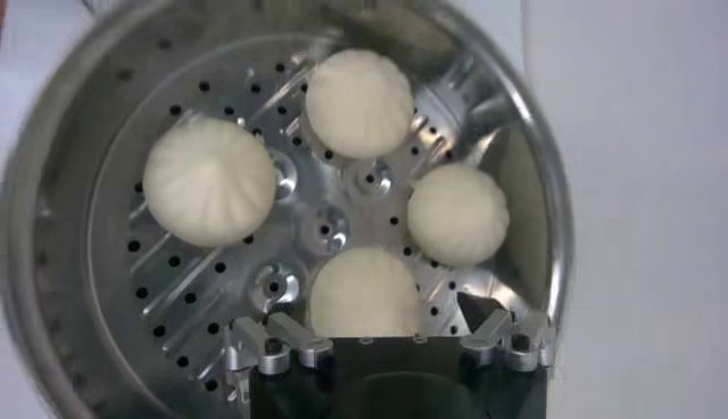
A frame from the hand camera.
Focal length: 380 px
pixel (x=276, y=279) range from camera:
10 in
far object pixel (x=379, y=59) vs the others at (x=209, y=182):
Pixel (x=379, y=59)
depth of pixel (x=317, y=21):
10 in
